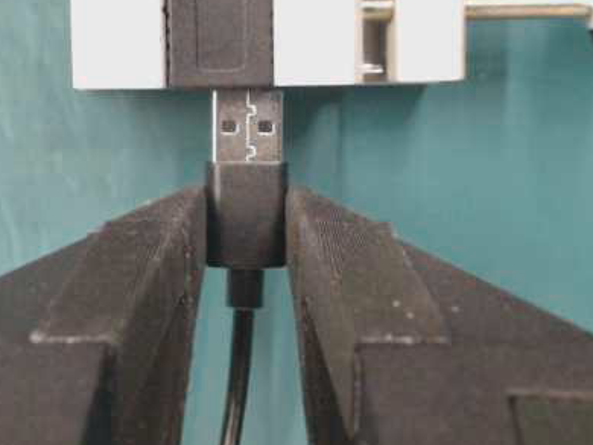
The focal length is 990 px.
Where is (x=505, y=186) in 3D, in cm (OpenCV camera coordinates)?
(3.9, -0.7, 18.4)

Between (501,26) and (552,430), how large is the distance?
0.393ft

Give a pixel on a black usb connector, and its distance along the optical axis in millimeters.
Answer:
(257, 3), 144 millimeters

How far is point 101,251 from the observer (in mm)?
112

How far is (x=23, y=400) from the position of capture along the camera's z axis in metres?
0.07

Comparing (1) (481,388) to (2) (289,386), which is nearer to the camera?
(1) (481,388)

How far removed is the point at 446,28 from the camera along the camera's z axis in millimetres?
155

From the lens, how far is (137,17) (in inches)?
5.56

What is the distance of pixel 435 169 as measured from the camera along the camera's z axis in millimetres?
181

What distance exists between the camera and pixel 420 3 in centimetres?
15.4

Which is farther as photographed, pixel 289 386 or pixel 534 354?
pixel 289 386

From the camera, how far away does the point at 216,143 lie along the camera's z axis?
165 mm

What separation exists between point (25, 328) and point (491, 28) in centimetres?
12.0

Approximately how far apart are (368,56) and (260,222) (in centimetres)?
3.3

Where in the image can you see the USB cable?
(245, 214)

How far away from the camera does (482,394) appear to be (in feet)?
0.25

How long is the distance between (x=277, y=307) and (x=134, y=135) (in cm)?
4.0

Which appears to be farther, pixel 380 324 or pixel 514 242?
pixel 514 242

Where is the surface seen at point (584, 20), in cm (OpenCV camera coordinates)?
(5.3, -3.7, 18.3)
